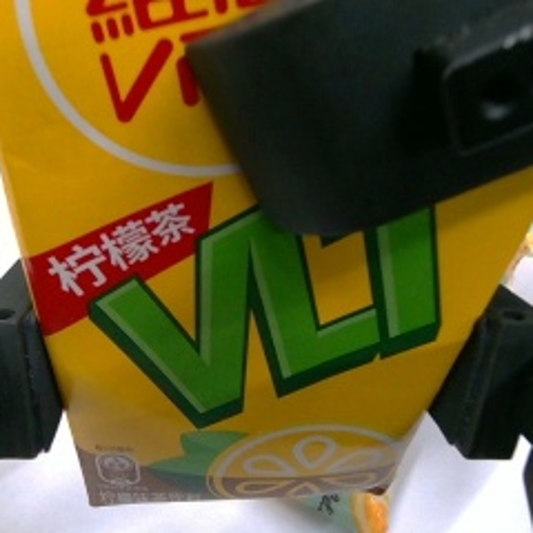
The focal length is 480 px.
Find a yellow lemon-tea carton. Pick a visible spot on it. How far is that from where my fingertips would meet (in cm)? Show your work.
Where the fingertips would meet: pixel (245, 275), depth ≈ 11.2 cm
Yellow lemon-tea carton: pixel (252, 343), depth ≈ 6.9 cm
Ahead = object depth - fingertip depth = 6.9 - 11.2 = -4.3 cm
Right of the fingertips ≈ -0.3 cm
Down from the fingertips ≈ 0.9 cm
Distance = √(ahead² + right² + down²) = √((-4.3)² + (-0.3)² + 0.9²) = 4.4 cm
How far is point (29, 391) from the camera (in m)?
0.071
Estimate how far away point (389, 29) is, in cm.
3.9
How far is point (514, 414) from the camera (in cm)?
7.0
